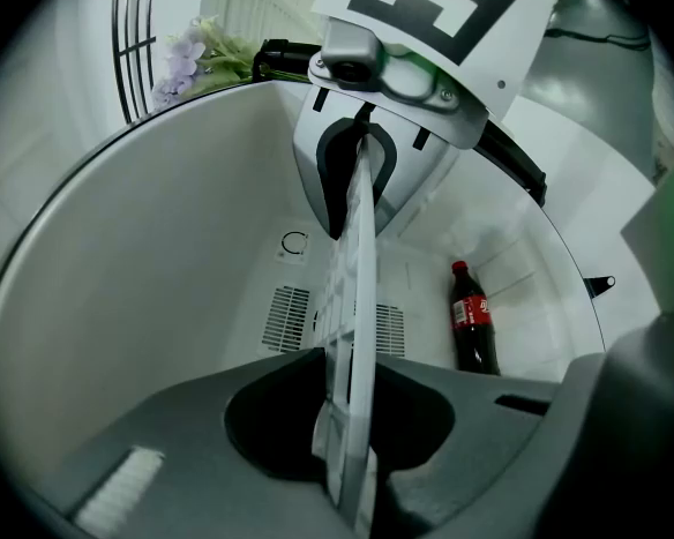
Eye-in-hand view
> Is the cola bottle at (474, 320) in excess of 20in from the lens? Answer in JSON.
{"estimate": false}
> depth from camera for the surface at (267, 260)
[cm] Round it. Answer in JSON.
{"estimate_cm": 25}
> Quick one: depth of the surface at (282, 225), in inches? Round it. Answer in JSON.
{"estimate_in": 11}
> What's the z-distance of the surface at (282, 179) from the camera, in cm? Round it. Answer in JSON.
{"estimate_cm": 23}
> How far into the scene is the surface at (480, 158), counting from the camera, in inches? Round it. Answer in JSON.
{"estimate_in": 7}
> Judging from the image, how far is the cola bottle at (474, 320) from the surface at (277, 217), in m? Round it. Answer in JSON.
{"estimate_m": 0.36}
